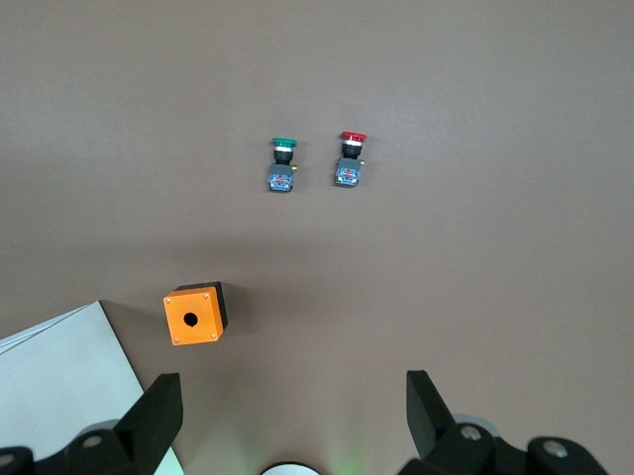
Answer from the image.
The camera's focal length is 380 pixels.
To reach the orange box at (194, 307), the hand has to go left.
Depth-wise, along the approach, the orange box at (194, 307) lies in front of the fingers by 40.5 cm.
